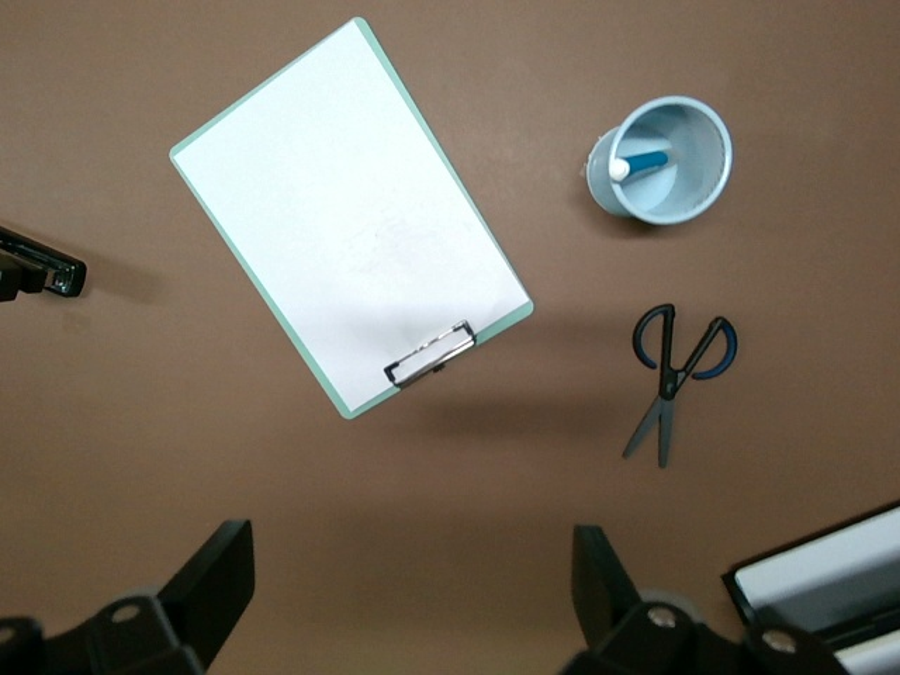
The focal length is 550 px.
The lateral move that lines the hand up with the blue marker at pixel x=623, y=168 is 13.3 cm to the right.
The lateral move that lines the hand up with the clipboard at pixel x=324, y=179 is 10.6 cm to the left.
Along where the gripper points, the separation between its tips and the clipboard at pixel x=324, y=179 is 36.6 cm.
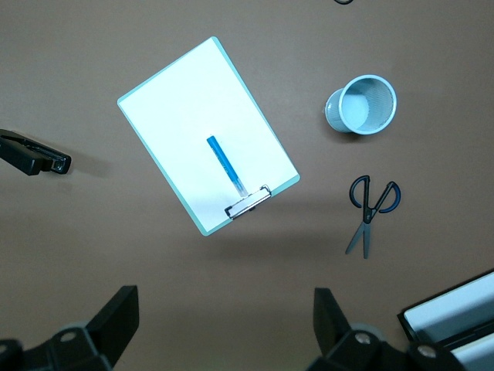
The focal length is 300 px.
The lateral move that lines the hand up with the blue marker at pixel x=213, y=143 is 5.1 cm to the left.
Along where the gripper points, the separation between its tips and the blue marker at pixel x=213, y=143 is 40.1 cm.
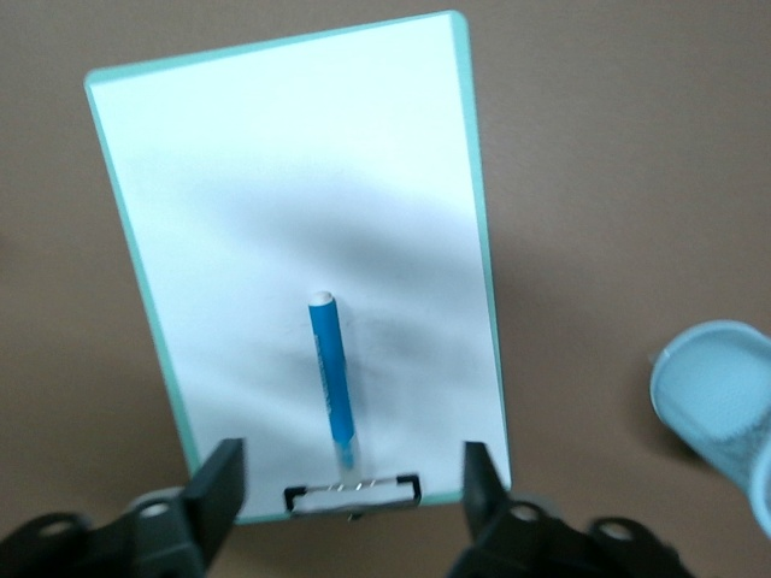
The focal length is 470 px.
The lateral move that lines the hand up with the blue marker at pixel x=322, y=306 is 2.8 cm to the left.
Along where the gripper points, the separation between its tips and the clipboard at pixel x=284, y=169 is 12.9 cm.
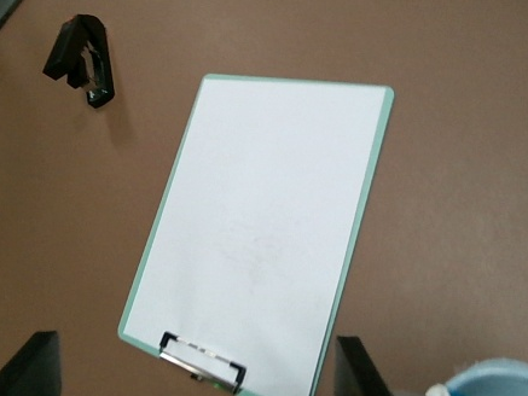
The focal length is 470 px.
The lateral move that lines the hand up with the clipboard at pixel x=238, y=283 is 1.9 cm to the right.
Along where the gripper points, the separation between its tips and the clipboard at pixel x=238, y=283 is 27.5 cm.
